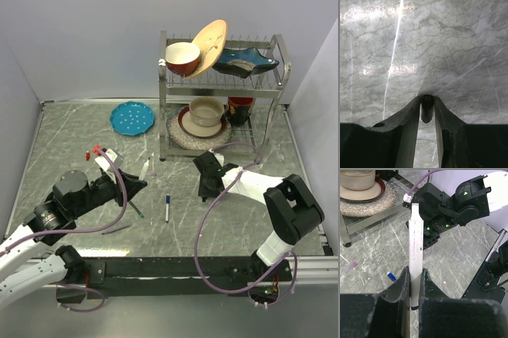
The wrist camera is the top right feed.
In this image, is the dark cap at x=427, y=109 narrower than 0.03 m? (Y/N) Y
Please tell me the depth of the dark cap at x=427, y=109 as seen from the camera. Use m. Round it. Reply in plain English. About 0.15 m from the camera.
